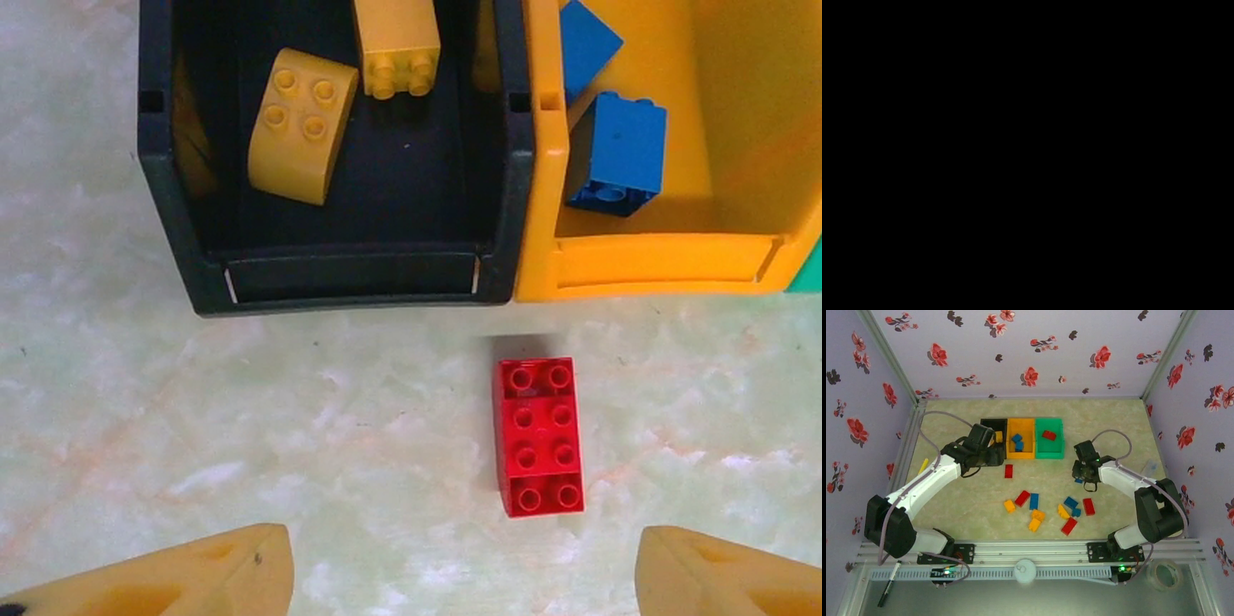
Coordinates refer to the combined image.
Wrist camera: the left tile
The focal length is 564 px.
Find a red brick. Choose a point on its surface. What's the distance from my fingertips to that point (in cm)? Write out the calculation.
Where the fingertips would meet: pixel (463, 517), depth: about 9.5 cm
Red brick: pixel (539, 436), depth: about 22.8 cm
Forward = object depth - fingertip depth = 22.8 - 9.5 = 13.3 cm
Right of the fingertips: about 3.2 cm
Down from the fingertips: about 0.8 cm
Distance = sqrt(forward^2 + right^2 + down^2) = sqrt(13.3^2 + 3.2^2 + 0.8^2) = 13.7 cm
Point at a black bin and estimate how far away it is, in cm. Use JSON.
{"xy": [345, 276], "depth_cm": 20.7}
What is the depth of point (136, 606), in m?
0.071
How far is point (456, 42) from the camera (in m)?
0.255
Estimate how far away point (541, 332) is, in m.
0.255
